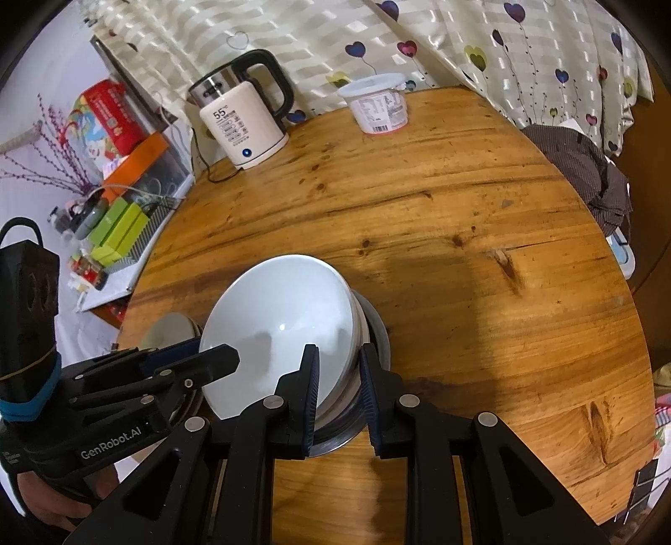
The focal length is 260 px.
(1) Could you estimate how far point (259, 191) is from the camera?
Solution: 41.3 centimeters.
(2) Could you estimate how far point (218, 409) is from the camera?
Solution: 13.2 centimeters.
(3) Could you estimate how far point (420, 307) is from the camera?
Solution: 19.8 centimeters.
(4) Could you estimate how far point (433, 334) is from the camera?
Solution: 18.2 centimeters.
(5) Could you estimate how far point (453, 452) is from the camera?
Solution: 6.3 centimeters.
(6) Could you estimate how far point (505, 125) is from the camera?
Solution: 28.6 centimeters.
